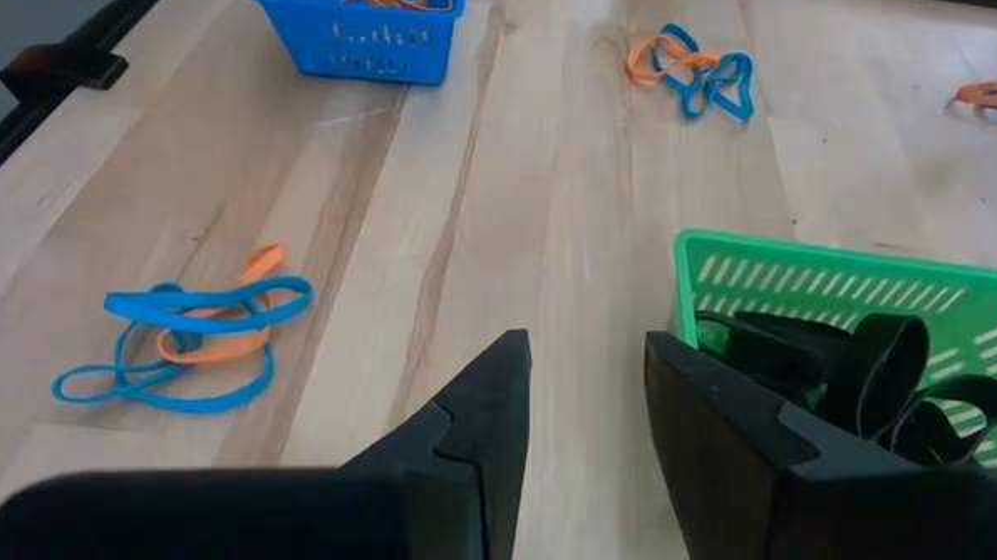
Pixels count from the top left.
[INFO] the green basket at pixel (x=743, y=274) distance from lens: 23.3 cm
[INFO] TCP lateral offset to the green basket at pixel (x=743, y=274): right 7.8 cm
[INFO] depth to the blue basket at pixel (x=356, y=39): 30.5 cm
[INFO] required lateral move for the blue basket at pixel (x=356, y=39): left
[INFO] Up or down in image to aim the jaws at the blue basket at pixel (x=356, y=39): up
